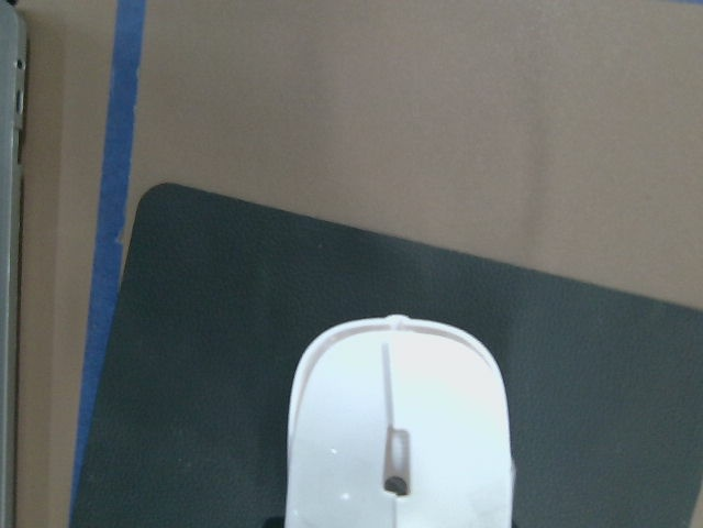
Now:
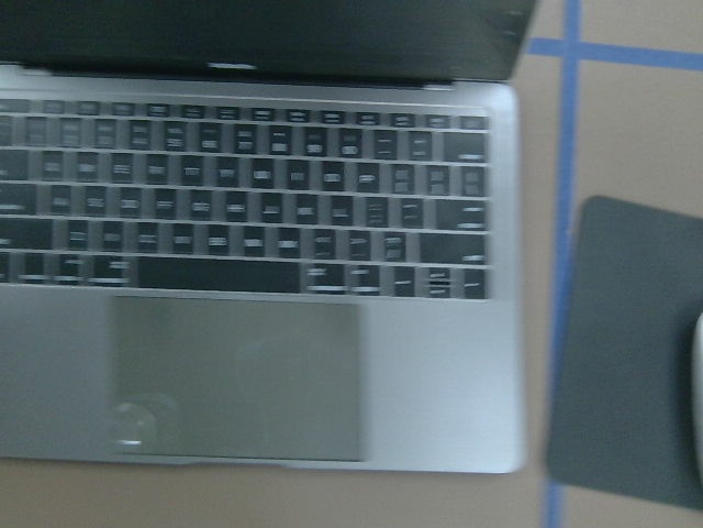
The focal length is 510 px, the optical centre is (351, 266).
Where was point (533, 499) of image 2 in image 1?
out of view
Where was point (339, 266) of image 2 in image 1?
out of view
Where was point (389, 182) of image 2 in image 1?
out of view
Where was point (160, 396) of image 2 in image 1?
out of view
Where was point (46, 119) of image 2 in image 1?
out of view
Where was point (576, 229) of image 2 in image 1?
[130, 236]
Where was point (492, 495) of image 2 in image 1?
out of view
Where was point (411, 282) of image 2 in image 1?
out of view
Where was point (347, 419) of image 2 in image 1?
out of view
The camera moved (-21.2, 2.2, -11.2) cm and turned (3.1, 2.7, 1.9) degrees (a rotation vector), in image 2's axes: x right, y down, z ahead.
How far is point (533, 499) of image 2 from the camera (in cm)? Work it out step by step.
In image 1: out of view, so can't triangulate
Depth ≈ 28.5 cm
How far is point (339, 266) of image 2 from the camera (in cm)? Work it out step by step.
In image 1: out of view, so can't triangulate
Depth ≈ 27.6 cm
